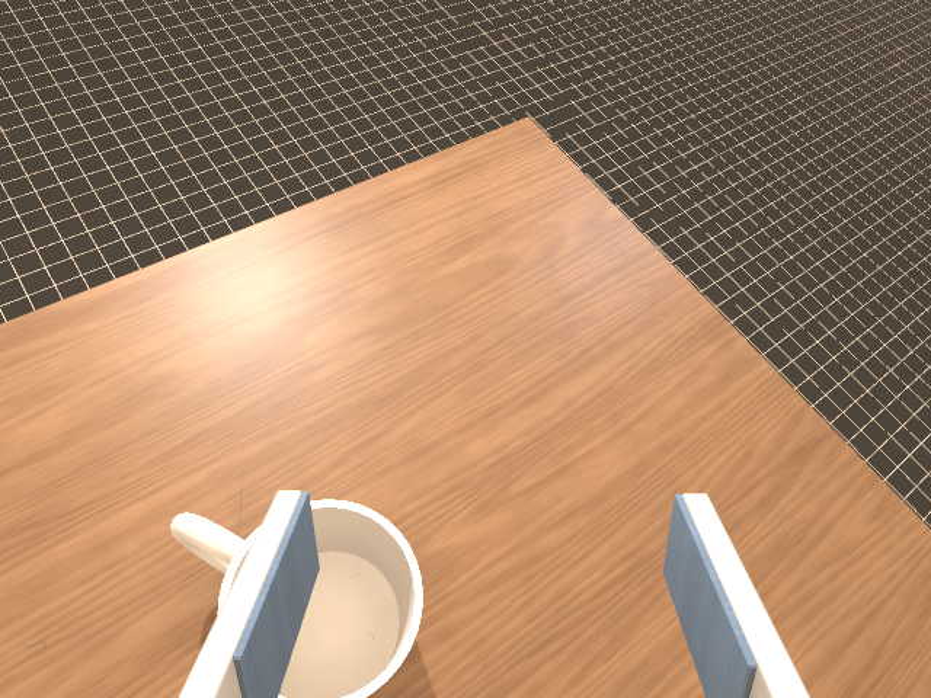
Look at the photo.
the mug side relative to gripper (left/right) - left
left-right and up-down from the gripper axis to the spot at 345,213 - left: 9.2 cm, up: 0.2 cm
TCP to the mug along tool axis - 10.8 cm
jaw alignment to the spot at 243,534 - left: 11.5 cm, down: 11.4 cm
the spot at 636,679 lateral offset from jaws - right: 7.3 cm
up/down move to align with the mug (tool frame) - down: 13.3 cm
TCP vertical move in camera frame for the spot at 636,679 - down
